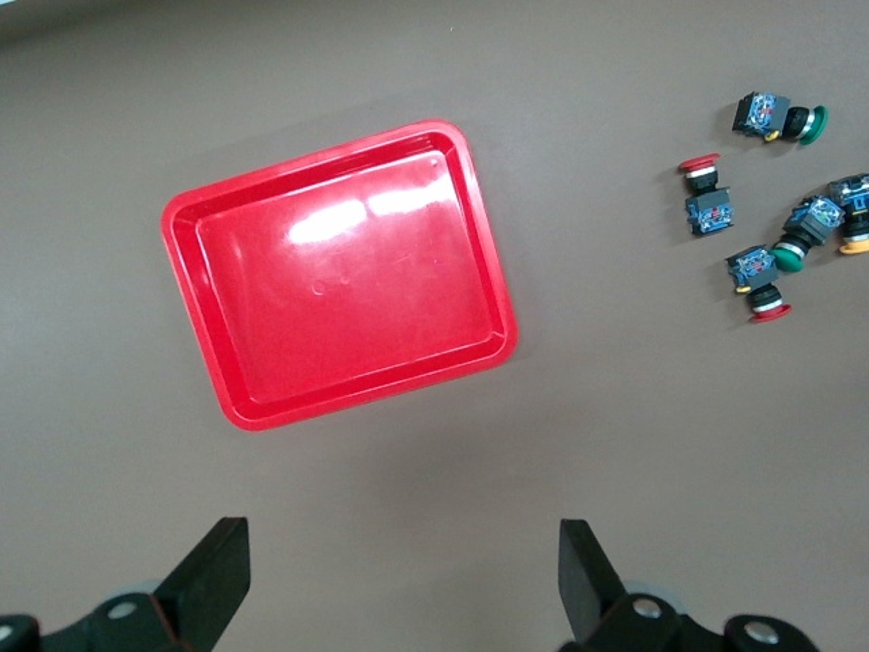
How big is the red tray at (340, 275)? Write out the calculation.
True span ≈ 32.9 cm
Edge pixels: (192, 321), (490, 234)
Span in the image = √((490 − 192)² + (321 − 234)²) = 310 px
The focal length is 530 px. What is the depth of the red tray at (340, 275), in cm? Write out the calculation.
Depth = focal length × true span ÷ span in the image = 530 × 32.9 ÷ 310 = 56.2 cm
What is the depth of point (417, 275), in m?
0.576
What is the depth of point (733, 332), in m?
0.583
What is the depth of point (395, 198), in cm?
56.6
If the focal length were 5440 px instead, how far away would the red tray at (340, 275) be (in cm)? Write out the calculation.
Depth = focal length × true span ÷ span in the image = 5440 × 32.9 ÷ 310 = 577.3 cm
